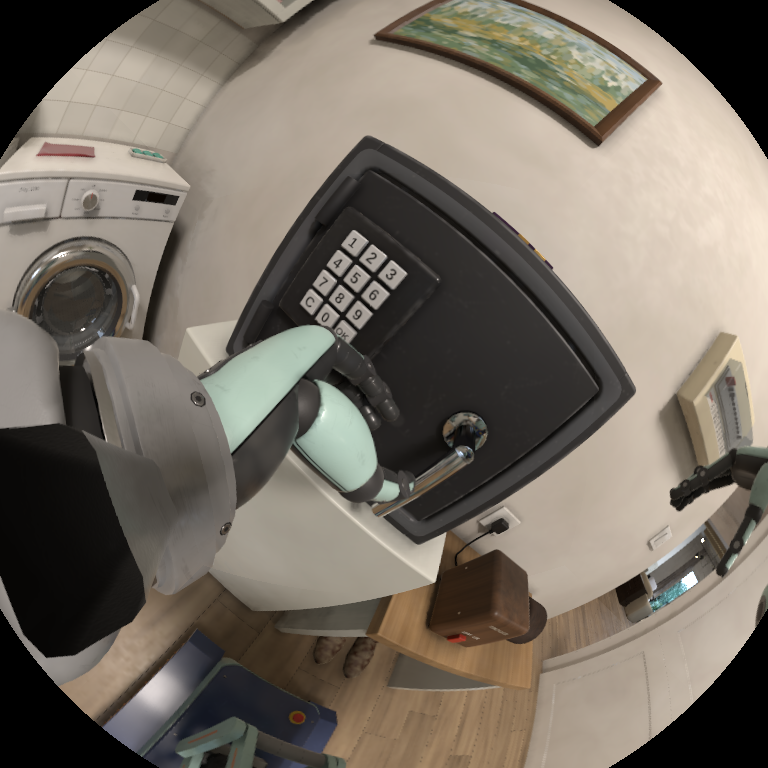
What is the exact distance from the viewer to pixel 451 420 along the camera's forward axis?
0.740 feet

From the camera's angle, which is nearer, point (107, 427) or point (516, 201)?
point (107, 427)

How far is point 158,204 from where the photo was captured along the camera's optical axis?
1.418ft

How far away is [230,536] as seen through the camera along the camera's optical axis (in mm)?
401

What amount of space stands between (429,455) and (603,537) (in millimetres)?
777

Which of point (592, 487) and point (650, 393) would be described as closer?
point (650, 393)

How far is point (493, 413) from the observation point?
0.715 feet

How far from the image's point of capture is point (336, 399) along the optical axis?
0.306ft

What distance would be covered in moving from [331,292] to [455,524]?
0.883ft

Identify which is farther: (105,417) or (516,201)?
(516,201)

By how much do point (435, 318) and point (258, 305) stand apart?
0.188 meters

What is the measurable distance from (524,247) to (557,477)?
22.80 inches

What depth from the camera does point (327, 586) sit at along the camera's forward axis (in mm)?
339

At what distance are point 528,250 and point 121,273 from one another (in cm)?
92.7

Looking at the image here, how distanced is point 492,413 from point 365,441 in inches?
6.11

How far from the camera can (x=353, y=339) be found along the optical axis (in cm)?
22.9

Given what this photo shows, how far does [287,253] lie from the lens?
0.766 ft

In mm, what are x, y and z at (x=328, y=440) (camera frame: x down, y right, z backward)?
(19, -19, -89)

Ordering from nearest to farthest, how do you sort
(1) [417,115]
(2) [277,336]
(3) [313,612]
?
(2) [277,336]
(1) [417,115]
(3) [313,612]

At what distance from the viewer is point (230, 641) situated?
18.09 inches

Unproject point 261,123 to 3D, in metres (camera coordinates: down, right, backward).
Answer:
(-0.813, -0.382, -0.488)

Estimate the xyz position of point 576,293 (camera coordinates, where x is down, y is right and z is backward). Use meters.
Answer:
(-0.180, 0.383, -0.417)

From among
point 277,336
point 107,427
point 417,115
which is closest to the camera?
point 107,427
